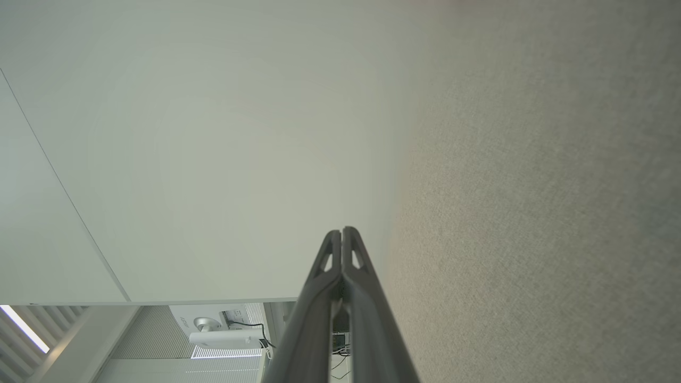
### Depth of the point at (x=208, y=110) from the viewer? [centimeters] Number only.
46.7

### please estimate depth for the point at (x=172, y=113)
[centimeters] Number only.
47.4

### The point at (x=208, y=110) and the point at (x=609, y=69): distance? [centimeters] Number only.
51.8

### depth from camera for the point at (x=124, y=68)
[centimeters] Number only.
43.3

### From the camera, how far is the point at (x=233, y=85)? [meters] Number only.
0.449

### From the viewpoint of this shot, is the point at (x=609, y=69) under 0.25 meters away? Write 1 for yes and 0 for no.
1

